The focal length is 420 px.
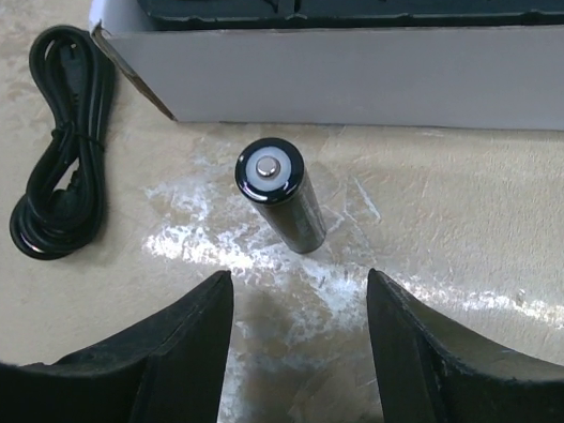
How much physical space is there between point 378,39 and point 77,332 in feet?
0.53

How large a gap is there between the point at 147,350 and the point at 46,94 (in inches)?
6.28

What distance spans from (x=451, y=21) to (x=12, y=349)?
20.8 centimetres

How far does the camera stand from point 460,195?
0.530 ft

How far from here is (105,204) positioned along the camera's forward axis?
19.1 centimetres

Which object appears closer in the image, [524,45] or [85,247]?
[524,45]

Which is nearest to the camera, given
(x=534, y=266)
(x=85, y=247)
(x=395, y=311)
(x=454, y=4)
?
(x=395, y=311)

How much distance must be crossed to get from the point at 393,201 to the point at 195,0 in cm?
10.0

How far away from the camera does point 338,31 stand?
12.5 cm

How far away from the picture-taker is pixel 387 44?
0.419ft

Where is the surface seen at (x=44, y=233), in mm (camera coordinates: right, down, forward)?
(-94, 9, 170)

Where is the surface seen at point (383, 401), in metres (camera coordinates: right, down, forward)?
(0.029, 0.054, 0.116)

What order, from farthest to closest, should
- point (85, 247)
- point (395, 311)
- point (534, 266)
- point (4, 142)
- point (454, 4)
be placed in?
point (4, 142)
point (85, 247)
point (534, 266)
point (454, 4)
point (395, 311)

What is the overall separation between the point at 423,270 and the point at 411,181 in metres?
0.04

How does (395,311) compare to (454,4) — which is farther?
(454,4)

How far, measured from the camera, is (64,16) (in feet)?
0.75

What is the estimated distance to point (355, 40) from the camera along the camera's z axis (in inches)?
5.04

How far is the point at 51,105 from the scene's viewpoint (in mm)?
191

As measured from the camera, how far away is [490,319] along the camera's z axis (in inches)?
5.78

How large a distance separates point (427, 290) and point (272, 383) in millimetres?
68

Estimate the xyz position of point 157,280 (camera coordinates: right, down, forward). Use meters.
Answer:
(-0.051, 0.029, 0.176)

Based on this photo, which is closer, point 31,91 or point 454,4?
point 454,4

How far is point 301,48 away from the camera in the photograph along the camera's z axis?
135mm
